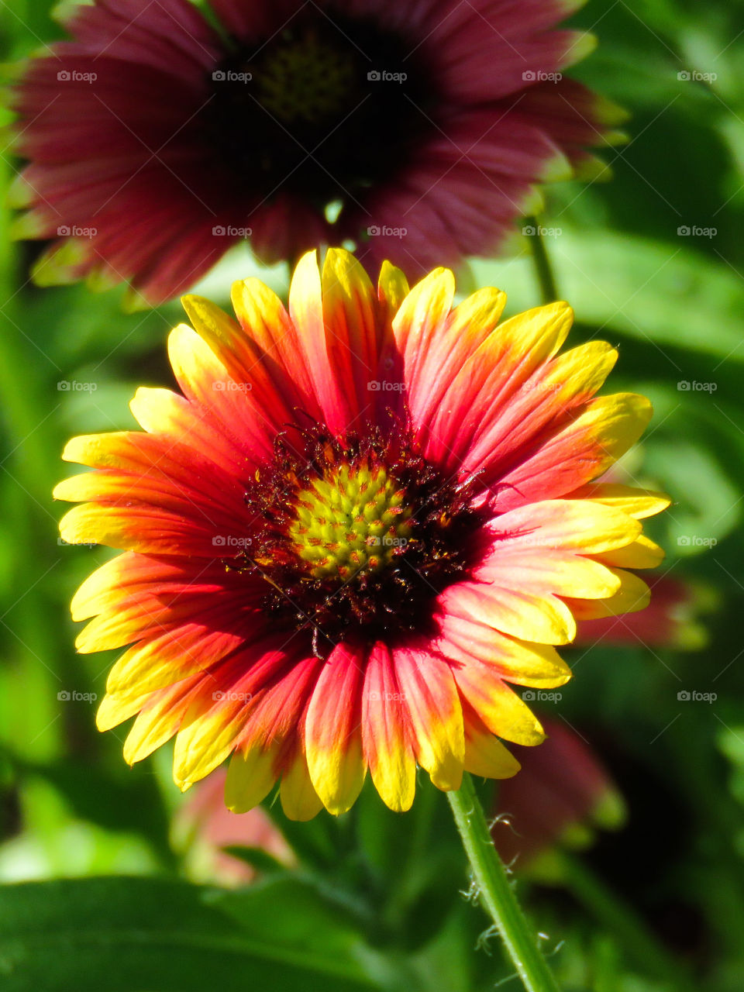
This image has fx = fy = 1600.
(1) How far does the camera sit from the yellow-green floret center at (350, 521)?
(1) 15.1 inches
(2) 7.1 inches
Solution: (2)
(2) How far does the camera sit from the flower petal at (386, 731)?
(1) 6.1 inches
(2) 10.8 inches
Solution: (1)
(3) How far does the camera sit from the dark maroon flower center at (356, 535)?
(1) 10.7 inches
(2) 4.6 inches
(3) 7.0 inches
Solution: (3)
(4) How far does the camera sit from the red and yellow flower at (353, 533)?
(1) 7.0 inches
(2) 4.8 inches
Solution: (1)
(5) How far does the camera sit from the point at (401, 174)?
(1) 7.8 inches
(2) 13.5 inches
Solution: (1)
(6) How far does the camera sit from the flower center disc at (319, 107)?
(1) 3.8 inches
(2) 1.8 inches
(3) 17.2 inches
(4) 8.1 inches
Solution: (4)
